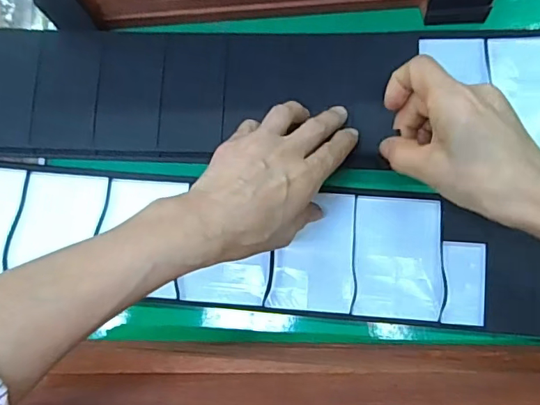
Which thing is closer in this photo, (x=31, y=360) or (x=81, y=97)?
(x=31, y=360)

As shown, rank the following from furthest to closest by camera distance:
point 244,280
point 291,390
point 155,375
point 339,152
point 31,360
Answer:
1. point 244,280
2. point 339,152
3. point 155,375
4. point 291,390
5. point 31,360

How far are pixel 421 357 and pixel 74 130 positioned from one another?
30.1 centimetres

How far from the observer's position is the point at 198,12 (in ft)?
1.38

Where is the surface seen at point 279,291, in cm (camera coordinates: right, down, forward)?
(0.8, 6.7, 37.4)

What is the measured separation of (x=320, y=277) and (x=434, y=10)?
0.23 m

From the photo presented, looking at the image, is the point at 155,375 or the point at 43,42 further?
the point at 43,42

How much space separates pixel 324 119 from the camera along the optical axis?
34.4cm

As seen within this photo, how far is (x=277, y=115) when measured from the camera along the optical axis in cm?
33.4

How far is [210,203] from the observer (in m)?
0.28

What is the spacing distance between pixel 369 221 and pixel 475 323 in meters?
0.11

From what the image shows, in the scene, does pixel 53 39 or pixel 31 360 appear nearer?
pixel 31 360

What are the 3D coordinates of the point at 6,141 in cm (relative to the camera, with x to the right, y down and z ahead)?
(-20.1, -4.7, 39.1)

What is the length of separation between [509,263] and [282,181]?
18.4 cm

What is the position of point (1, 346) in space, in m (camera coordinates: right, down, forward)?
(-0.106, 0.057, 0.202)

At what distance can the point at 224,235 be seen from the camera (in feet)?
0.90

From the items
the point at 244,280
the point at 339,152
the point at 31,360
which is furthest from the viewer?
the point at 244,280

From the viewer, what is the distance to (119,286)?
0.774 feet

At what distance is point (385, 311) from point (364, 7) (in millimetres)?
249

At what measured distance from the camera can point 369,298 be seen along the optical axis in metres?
0.36

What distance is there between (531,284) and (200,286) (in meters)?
0.24

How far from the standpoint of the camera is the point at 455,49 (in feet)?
1.23

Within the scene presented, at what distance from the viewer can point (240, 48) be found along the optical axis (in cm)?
39.5
